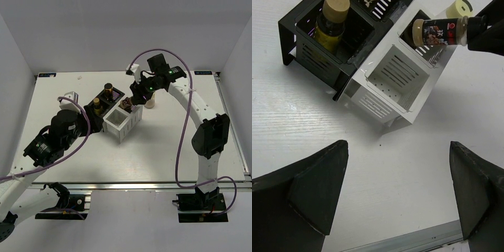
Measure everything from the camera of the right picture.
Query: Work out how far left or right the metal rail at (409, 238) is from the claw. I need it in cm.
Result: Best guess: 1.4 cm right.
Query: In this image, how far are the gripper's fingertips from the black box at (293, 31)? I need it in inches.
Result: Close to 8.6 in.
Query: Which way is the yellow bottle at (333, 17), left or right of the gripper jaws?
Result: Pretty sure it's left.
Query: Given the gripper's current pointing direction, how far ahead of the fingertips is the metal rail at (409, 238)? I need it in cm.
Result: Looks like 0.8 cm.
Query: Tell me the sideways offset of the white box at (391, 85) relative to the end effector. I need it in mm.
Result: I'd say 25 mm left.
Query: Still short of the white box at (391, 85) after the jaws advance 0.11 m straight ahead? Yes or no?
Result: Yes.
